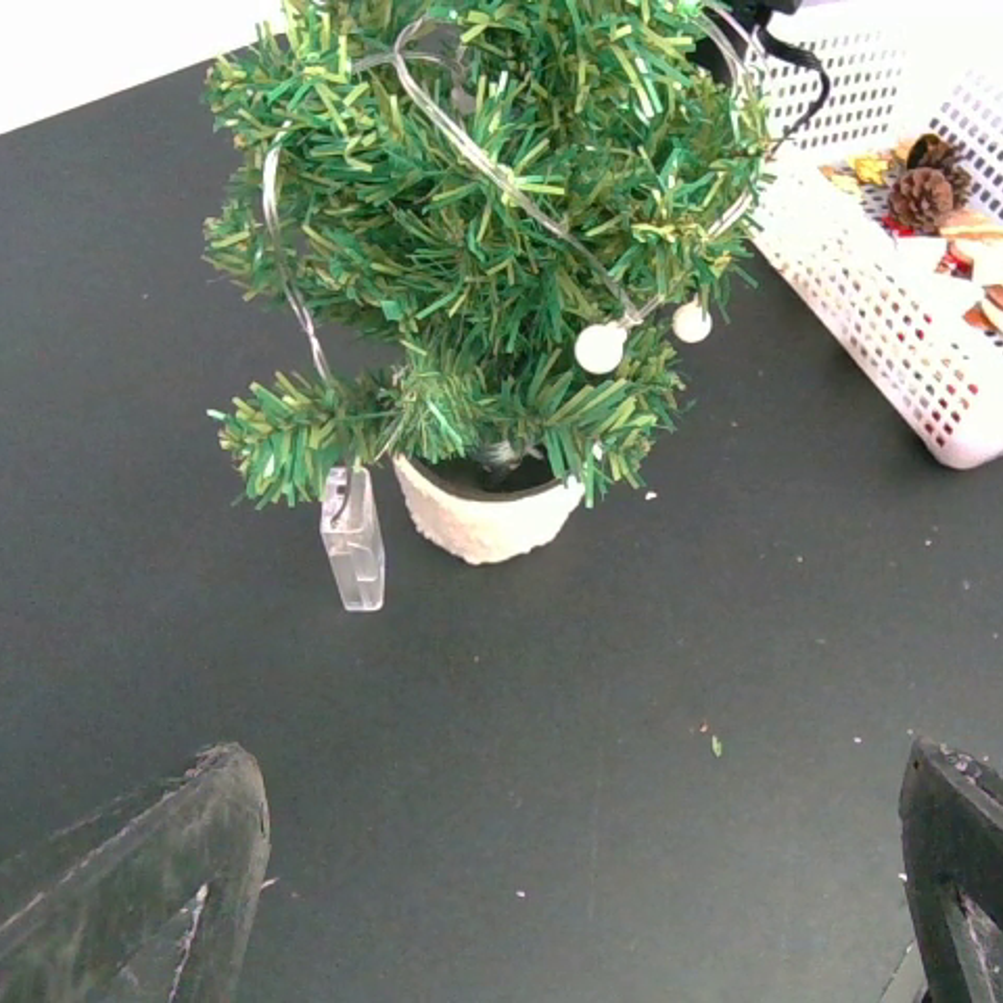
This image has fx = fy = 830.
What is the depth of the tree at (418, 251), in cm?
26.4
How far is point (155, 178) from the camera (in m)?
0.528
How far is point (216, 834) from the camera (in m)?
0.082
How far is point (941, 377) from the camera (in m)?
0.447
